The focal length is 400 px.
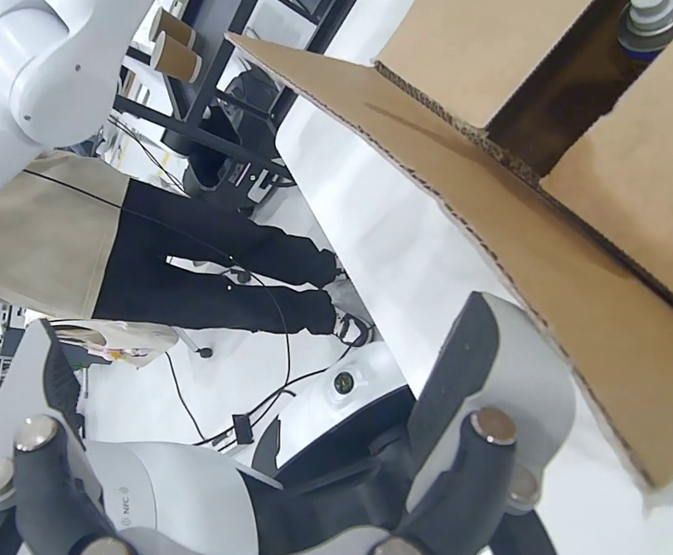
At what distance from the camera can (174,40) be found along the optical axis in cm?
80.0

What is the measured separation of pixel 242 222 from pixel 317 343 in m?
0.63

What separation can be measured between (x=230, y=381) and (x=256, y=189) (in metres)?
0.95

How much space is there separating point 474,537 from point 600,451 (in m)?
0.32

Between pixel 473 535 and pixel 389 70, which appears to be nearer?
pixel 473 535

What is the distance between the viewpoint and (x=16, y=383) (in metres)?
0.08

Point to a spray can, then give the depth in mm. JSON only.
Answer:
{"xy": [656, 11], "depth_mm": 229}

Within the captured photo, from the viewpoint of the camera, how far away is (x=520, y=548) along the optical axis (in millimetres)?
80

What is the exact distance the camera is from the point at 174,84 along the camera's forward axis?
35.86 inches

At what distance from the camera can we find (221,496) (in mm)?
504

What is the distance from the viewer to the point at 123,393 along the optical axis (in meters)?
2.91

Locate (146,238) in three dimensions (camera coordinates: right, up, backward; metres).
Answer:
(-0.435, 0.078, -0.858)

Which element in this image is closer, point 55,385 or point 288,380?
point 55,385

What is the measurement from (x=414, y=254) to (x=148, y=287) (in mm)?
660

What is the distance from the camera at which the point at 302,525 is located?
69.4 centimetres

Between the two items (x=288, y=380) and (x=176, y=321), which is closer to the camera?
(x=176, y=321)

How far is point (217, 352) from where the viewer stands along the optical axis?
2.08 metres

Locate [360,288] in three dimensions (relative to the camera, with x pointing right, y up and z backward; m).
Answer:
(0.027, -0.022, -0.525)
